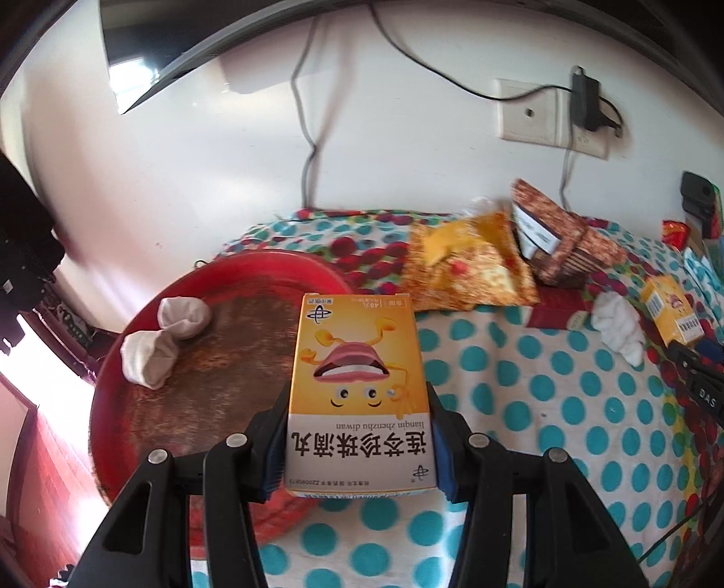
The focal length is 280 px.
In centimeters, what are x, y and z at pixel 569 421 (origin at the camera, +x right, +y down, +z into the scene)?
(15.9, 8.3, 15.1)

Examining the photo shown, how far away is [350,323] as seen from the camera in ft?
0.378

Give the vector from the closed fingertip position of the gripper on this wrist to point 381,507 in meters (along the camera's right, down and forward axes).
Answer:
(0.016, 0.091, 0.015)

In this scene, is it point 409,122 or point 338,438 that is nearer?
point 338,438

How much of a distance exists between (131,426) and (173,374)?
0.083 meters

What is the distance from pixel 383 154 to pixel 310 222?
0.487 feet

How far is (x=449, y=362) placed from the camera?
0.211 m

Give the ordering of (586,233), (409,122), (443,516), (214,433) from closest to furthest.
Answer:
1. (443,516)
2. (586,233)
3. (214,433)
4. (409,122)

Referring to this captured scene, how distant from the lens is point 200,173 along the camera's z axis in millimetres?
399

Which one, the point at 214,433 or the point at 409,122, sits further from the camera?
the point at 409,122

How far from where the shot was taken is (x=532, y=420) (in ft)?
0.531

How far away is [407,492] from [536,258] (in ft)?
0.661

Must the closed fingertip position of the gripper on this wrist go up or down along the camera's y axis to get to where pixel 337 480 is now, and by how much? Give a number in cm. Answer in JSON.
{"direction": "down", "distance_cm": 1.9}

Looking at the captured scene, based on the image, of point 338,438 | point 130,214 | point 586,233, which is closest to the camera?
point 338,438

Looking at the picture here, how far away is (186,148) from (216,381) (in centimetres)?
41.4

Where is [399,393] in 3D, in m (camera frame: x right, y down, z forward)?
(0.015, 0.029, 0.095)

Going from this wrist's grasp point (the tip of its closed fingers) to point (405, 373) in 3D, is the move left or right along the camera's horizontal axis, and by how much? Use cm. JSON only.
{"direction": "right", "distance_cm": 1.8}

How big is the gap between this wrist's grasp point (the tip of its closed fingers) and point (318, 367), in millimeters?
35

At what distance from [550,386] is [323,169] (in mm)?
387

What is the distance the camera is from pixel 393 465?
0.260ft

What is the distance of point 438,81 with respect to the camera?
239 mm

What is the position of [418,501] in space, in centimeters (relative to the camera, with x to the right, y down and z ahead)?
(3.9, 12.1, 14.4)

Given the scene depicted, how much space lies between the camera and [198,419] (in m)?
0.209

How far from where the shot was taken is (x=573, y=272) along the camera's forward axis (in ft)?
0.554

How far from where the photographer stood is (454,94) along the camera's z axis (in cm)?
24.7

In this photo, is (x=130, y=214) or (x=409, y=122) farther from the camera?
(x=130, y=214)

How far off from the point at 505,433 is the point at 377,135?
362 mm
